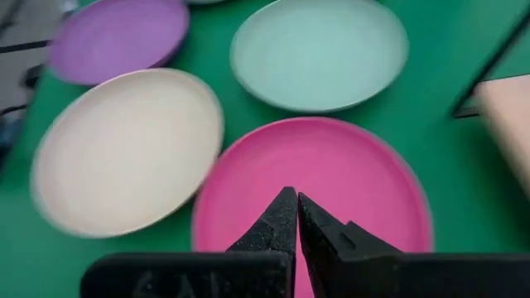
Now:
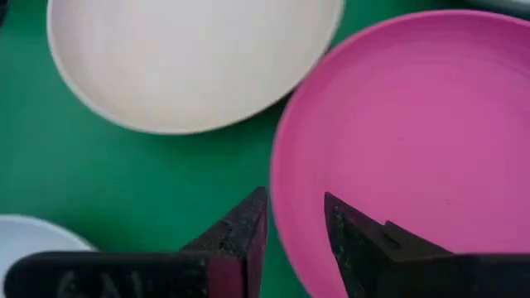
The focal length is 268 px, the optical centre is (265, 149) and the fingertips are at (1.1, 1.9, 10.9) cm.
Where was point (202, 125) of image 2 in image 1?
[144, 223]
